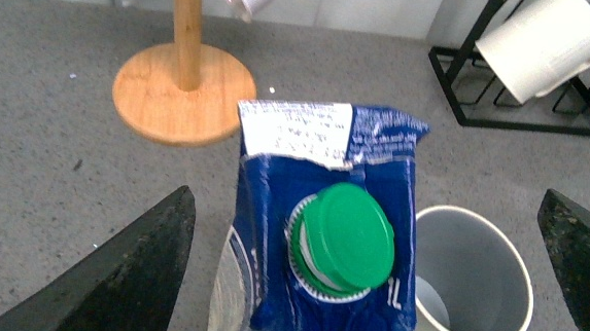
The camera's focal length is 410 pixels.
A slot cut to match the width of the green cap at (342, 234) is used for the cup. Is the slot too wide or too narrow for it?
too narrow

Which side edge of the image, right or left, would the cup reach if pushed sideways along the longest route out?
left

Would the green cap at (342, 234) have a bigger row number than the cup in an image array where row 0 is the top?
yes

Suppose the robot picks up the cup, then the green cap at (342, 234). Which way does its hand move between the picks, left or right?
left

If only a small saucer is free to put one down on, which would fit on it less easily, the cup or the green cap at (342, 234)?
the cup

Consider two claims. First: the green cap at (342, 234) is farther from the lens than the cup. Second: the cup is farther from the lens than the green cap at (342, 234). Which one is wrong, the first claim or the second claim?
the first claim

